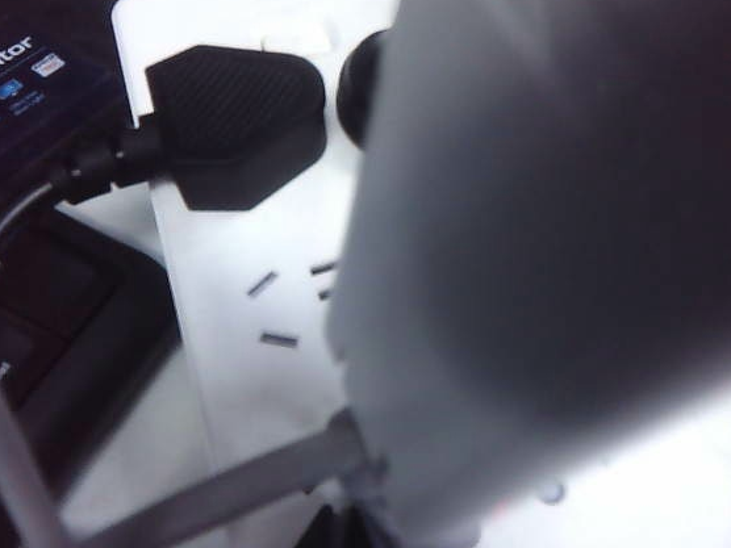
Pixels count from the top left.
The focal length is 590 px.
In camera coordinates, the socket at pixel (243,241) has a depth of 5.3 inches.
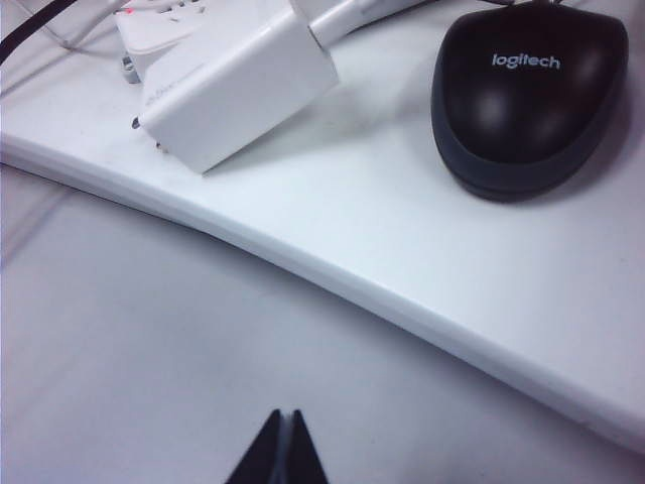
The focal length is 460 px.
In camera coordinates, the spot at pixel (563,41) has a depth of 5.7 inches.
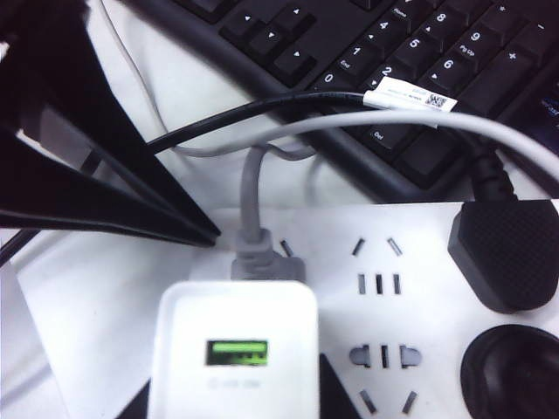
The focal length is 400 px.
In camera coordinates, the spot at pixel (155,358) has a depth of 3.1 inches.
